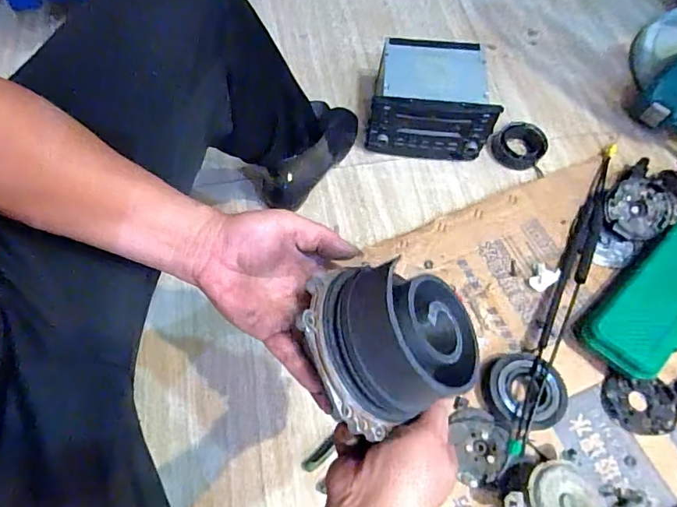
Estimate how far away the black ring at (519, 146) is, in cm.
86.7
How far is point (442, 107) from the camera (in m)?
0.818
